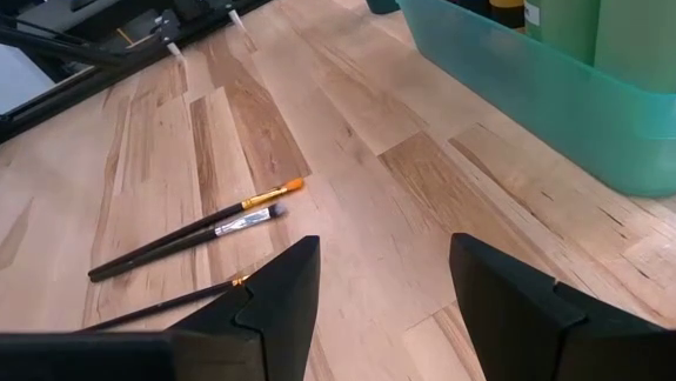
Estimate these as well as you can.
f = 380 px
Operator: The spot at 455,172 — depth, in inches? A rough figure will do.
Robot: 9 in
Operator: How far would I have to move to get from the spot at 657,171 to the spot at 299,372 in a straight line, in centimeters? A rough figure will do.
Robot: 17 cm
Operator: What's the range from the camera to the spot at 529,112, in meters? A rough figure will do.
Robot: 0.21 m
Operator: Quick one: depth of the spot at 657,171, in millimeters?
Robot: 155 mm
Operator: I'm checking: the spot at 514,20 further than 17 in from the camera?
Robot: no
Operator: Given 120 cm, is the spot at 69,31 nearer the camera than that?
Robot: yes
